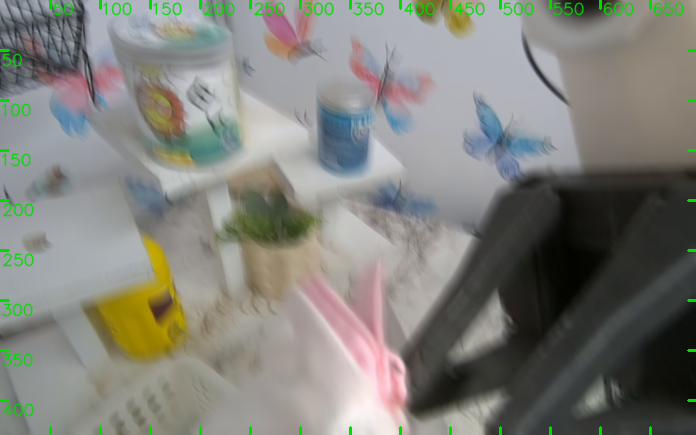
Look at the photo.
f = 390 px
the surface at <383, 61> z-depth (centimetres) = 68.2
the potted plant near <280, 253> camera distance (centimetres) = 49.7
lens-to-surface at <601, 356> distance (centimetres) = 7.4
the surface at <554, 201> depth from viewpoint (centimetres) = 12.2
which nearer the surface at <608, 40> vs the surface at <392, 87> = surface at <608, 40>
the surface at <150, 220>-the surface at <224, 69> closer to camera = surface at <224, 69>
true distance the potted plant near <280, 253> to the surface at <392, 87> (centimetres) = 35.5
